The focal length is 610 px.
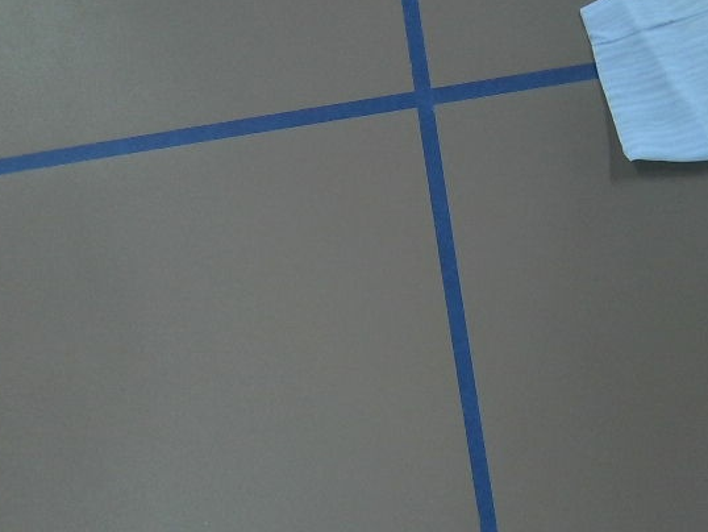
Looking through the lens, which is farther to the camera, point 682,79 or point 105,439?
point 105,439

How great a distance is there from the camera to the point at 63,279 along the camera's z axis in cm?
38.4

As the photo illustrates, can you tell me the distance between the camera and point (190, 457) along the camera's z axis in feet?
1.220

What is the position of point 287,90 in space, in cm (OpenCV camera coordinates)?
(-4.0, -10.6, 37.7)

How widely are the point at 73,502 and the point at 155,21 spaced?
0.981 feet

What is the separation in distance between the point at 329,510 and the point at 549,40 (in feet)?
1.016

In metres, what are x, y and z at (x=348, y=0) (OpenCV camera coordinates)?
(-0.003, -0.161, 0.376)

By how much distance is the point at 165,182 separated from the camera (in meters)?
0.381

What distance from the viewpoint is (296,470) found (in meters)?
0.365

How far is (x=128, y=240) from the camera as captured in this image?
1.251 feet

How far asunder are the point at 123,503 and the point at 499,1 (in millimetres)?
379

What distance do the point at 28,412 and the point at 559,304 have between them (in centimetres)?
33.0

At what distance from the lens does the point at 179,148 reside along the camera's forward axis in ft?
1.251

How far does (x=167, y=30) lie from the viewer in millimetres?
385

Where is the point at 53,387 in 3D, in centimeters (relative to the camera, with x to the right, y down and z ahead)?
(-18.4, 7.5, 38.2)

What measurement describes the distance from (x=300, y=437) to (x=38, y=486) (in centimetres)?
16.5

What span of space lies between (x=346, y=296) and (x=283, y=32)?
165mm

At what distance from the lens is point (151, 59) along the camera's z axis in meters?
0.385

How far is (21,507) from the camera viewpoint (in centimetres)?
38.0
